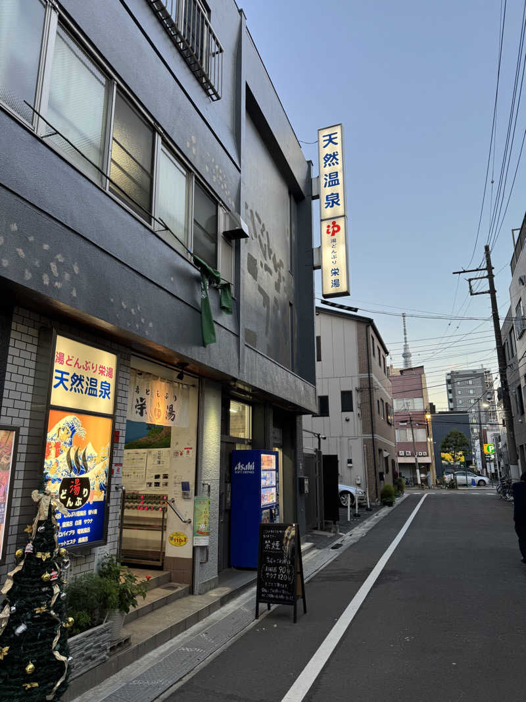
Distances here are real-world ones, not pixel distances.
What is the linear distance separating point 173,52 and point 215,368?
512 cm

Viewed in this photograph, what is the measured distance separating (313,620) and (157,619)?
2159 millimetres

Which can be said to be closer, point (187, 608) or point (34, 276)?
point (34, 276)

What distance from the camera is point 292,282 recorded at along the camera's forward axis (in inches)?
564

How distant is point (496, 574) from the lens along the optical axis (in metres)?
9.16

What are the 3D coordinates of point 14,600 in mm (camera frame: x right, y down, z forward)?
(-1942, 1950, 3742)

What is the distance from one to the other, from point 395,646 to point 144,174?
7.00 m

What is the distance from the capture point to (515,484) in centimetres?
977

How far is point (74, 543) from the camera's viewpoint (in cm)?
520

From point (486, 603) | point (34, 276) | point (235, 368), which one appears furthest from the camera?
point (235, 368)

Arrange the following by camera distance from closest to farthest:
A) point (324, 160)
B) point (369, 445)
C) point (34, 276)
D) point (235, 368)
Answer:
point (34, 276) < point (235, 368) < point (324, 160) < point (369, 445)

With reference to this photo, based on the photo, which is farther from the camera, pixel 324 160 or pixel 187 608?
pixel 324 160

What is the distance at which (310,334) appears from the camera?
1460cm

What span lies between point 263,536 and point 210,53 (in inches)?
338

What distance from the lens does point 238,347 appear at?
931 cm

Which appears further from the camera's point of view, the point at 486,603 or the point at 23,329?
the point at 486,603

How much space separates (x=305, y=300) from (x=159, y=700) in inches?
457

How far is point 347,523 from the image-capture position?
17.7 metres

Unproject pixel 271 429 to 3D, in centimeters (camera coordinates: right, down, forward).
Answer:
(21, 199, 1205)

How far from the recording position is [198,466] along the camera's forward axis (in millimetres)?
8148

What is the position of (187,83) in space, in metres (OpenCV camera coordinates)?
(-1.27, -4.51, 8.08)

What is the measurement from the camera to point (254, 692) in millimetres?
4602

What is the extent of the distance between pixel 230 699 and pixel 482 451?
83003 mm
